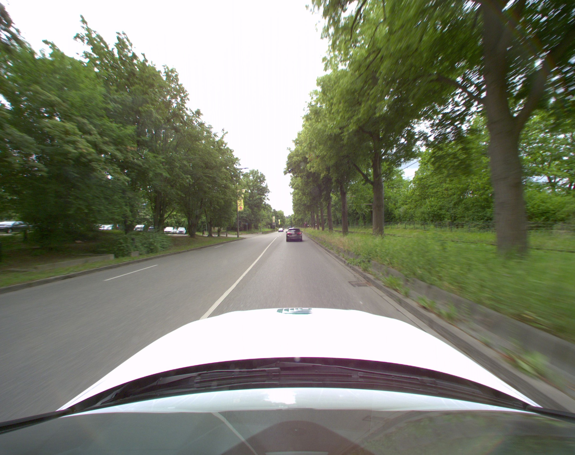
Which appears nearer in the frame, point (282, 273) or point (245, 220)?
point (282, 273)

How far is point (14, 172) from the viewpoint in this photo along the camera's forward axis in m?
8.40

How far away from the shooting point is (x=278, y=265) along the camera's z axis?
8.84m

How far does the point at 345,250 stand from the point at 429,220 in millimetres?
27478

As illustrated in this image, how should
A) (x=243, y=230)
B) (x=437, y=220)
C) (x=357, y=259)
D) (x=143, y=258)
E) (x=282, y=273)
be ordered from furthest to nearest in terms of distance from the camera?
(x=243, y=230)
(x=437, y=220)
(x=143, y=258)
(x=357, y=259)
(x=282, y=273)

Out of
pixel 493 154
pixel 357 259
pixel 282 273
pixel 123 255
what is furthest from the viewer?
pixel 123 255

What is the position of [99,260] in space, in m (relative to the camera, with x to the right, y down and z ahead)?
(-9.26, 1.63, 10.38)

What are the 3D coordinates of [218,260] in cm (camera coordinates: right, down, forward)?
(-364, 166, 1067)

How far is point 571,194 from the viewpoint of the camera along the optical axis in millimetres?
17785

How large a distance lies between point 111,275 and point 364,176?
517 inches

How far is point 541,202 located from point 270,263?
21639 millimetres

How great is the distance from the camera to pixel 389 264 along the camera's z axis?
6087mm

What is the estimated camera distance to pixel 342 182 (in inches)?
650

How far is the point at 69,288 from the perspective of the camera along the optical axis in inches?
240

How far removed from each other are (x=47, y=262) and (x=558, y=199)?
30602 mm

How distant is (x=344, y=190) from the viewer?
1925 centimetres

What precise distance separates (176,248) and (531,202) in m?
28.8

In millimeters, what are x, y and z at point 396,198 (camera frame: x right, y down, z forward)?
(20687, -5409, 42458)

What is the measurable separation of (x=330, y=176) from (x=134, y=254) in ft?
43.5

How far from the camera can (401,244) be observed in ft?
21.1

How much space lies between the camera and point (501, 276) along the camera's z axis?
3043mm

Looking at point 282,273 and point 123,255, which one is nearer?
point 282,273

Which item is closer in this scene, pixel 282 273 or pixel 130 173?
pixel 282 273
